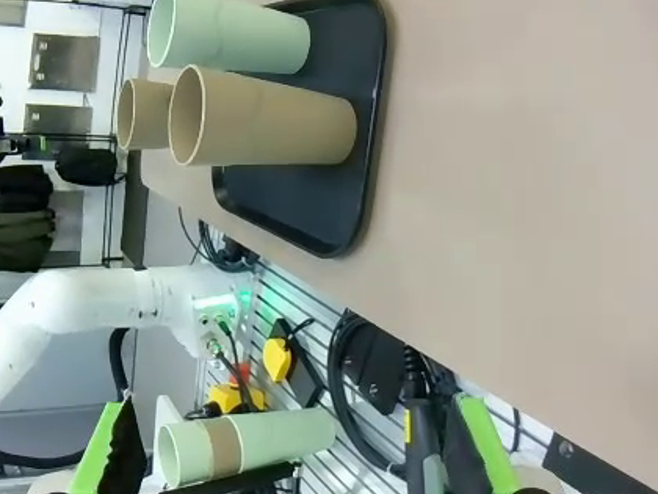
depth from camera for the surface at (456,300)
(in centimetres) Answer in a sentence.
The surface at (456,300) has a depth from the camera of 42.9 cm.
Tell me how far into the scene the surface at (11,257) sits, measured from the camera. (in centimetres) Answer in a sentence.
The surface at (11,257) is at a depth of 367.4 cm.
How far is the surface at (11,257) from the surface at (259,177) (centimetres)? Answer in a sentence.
The distance separating the surface at (11,257) and the surface at (259,177) is roughly 372.4 cm.
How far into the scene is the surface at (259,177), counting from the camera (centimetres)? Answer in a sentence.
The surface at (259,177) lies at roughly 68.6 cm from the camera.
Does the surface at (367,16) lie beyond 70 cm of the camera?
no
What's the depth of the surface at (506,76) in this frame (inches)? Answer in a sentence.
The distance from the camera to the surface at (506,76) is 15.1 in.
